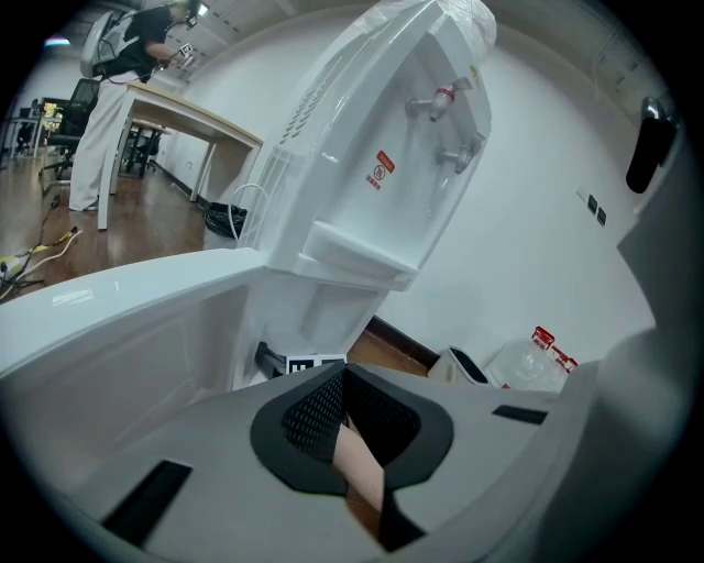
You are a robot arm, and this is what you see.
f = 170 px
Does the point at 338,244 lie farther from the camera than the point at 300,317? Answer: no
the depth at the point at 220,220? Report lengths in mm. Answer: 524 mm
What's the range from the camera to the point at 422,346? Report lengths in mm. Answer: 775 mm
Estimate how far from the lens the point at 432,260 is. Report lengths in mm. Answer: 721 mm
